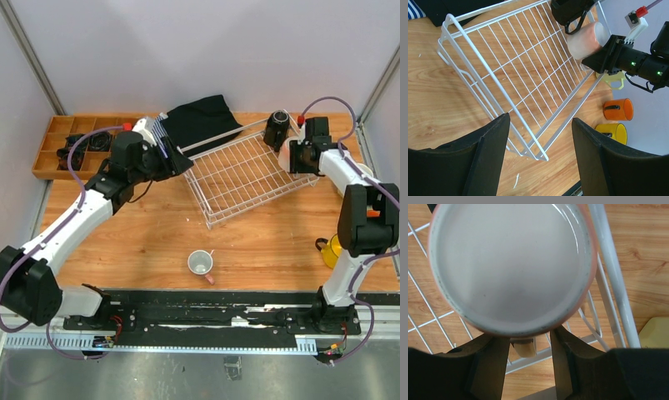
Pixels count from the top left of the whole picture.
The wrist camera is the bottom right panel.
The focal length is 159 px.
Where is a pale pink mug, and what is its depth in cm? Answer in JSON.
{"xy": [510, 265], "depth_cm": 7.2}
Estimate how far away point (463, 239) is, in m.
0.069
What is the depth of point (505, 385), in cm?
24.7
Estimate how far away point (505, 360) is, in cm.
12.2
